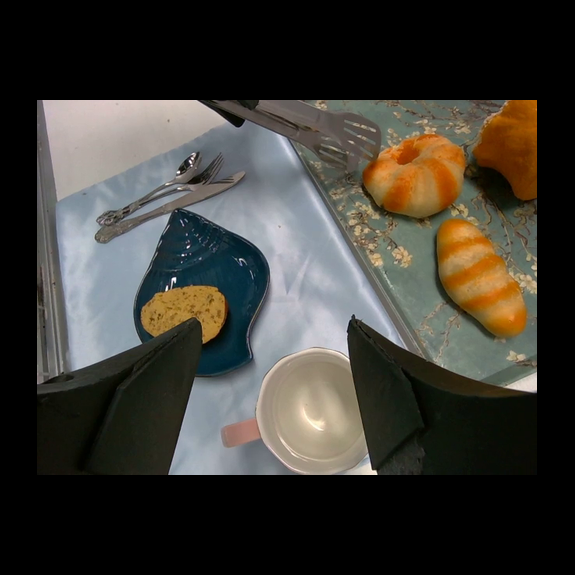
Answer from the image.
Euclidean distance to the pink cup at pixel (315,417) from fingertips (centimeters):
13.4
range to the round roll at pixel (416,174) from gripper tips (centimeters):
26.5
